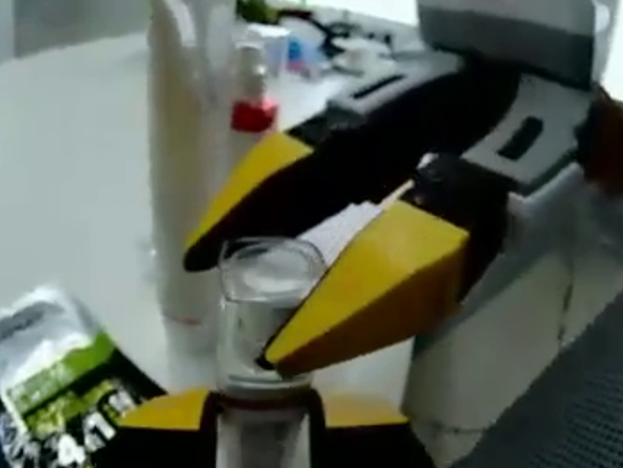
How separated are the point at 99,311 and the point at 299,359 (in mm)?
188

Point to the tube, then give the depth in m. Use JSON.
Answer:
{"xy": [181, 147], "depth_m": 0.125}

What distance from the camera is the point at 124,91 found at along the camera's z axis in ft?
1.852

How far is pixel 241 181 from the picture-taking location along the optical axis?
0.107 meters

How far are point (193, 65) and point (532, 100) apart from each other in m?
0.112

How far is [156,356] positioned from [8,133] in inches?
16.84

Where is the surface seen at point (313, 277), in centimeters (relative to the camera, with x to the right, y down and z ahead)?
(0.1, 1.1, 9.6)

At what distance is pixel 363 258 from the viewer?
78 millimetres

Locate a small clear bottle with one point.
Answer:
[265,325]

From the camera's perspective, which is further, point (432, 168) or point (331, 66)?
point (331, 66)

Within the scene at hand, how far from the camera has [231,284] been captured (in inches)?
3.67

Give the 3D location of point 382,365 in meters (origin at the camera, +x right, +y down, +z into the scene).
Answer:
(0.046, 0.081, 0.224)

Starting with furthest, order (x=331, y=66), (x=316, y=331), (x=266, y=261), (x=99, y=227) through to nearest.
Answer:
(x=331, y=66), (x=99, y=227), (x=266, y=261), (x=316, y=331)

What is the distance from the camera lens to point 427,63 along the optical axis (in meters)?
0.133

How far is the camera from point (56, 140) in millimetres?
385

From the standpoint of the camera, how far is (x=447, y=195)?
0.084 metres

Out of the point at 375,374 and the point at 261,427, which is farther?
the point at 375,374

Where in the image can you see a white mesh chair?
(604,451)

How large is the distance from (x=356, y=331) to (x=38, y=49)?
11.278ft

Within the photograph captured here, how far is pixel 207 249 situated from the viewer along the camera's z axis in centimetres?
10.1
